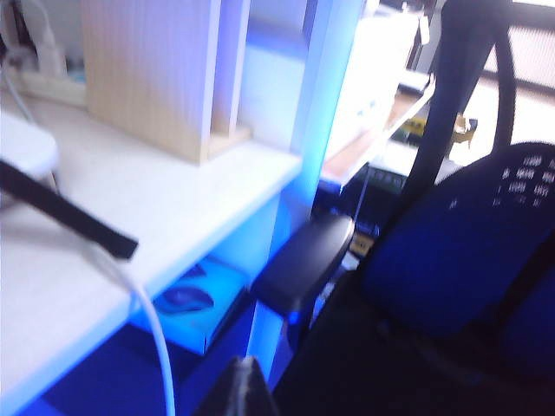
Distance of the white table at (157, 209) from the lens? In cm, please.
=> 41.3 cm.
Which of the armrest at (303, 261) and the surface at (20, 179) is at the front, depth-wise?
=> The surface at (20, 179).
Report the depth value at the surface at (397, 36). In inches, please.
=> 31.3 in.
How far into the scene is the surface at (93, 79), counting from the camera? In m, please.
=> 0.535 m.
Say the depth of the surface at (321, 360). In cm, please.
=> 61.8 cm.
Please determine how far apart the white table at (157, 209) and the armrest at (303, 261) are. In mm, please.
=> 210 mm.
